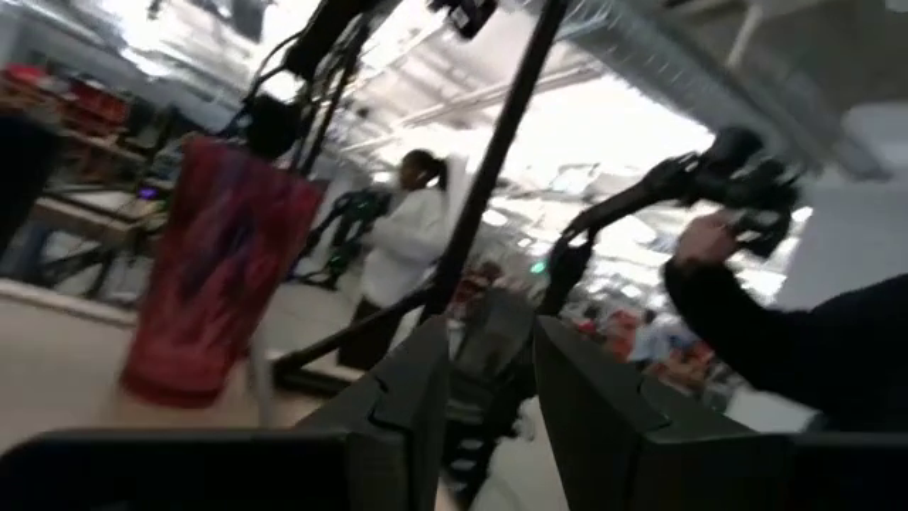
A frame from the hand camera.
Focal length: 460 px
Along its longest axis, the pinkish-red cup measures 6.2 inches.
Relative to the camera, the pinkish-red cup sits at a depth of 10.6 inches.
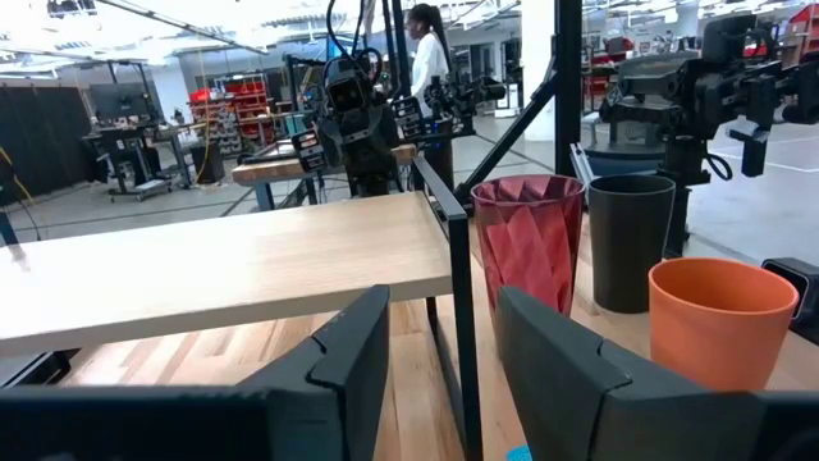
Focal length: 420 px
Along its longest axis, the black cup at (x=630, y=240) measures 5.6 inches.
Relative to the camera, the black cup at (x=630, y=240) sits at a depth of 15.5 inches.
